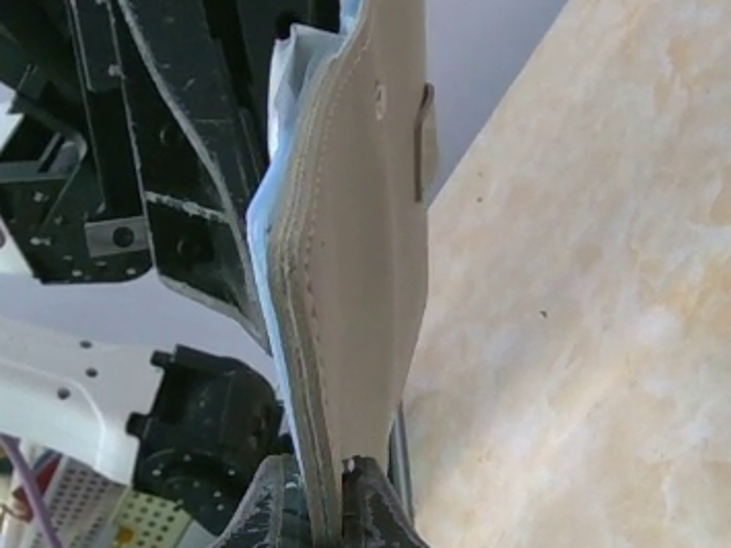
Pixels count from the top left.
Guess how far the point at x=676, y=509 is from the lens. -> Relative to the camera, the point at x=676, y=509 sits at a depth of 31.3 centimeters.
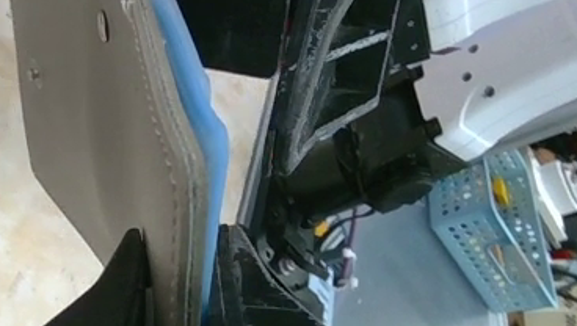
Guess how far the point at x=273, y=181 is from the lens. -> Relative to the camera, the point at x=273, y=181 sits at a depth of 56.2 centimeters.
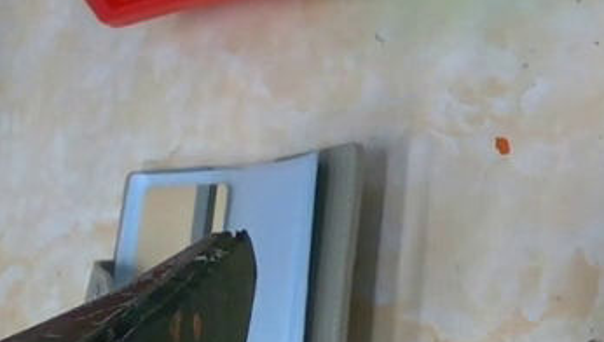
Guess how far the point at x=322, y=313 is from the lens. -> Relative to the camera, the point at x=322, y=313 sits at a depth of 25.8 centimeters.
